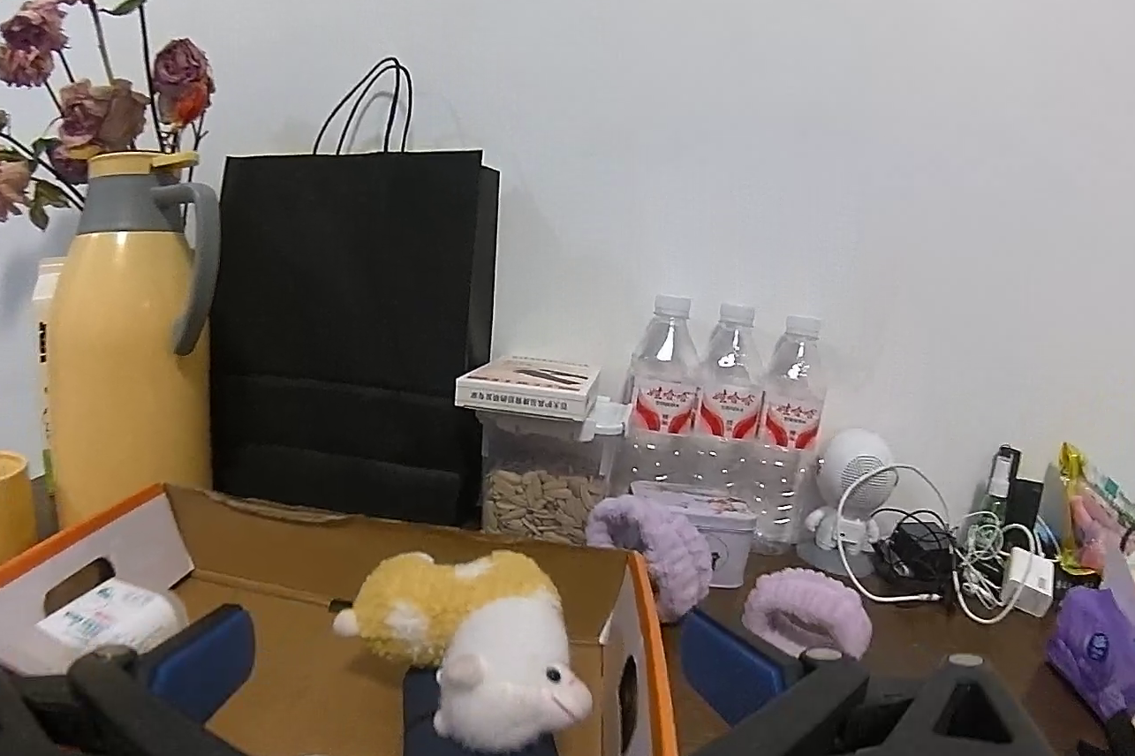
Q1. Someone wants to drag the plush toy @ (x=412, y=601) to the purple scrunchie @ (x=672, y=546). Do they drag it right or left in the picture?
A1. right

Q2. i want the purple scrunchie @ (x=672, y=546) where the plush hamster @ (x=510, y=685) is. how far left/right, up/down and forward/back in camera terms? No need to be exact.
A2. left by 12 cm, then down by 3 cm, then back by 17 cm

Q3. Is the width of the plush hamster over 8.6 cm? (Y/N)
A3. N

